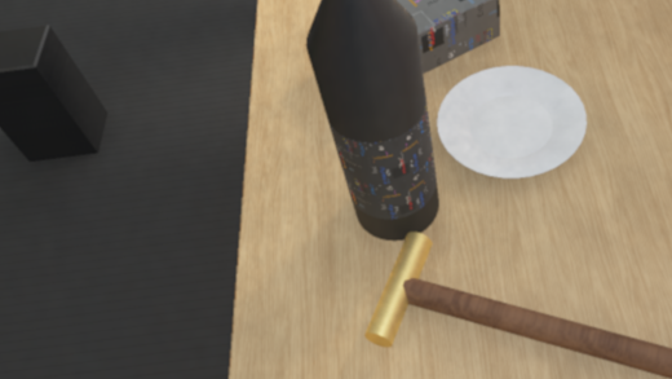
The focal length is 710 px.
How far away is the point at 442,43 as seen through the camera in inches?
32.40

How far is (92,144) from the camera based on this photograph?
1703mm

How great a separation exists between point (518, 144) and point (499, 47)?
0.158m

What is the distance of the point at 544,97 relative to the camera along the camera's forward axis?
0.779 metres

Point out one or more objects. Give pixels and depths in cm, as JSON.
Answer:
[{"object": "hammer", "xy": [513, 320], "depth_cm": 61.5}, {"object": "plate", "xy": [512, 122], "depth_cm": 77.2}, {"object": "bottle", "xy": [374, 96], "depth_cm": 55.0}]

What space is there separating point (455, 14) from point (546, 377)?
415mm

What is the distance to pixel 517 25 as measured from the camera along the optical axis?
2.842ft

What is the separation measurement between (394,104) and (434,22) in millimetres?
275

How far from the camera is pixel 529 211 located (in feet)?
2.314

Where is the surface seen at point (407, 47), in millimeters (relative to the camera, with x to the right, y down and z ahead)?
(55, -108, 536)

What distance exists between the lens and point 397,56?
0.532 meters

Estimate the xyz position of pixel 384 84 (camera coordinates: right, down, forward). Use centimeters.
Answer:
(3.7, -8.0, 54.2)

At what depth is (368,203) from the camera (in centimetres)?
67.3

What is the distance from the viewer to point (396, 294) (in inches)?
25.64

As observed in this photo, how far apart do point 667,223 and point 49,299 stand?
1242mm
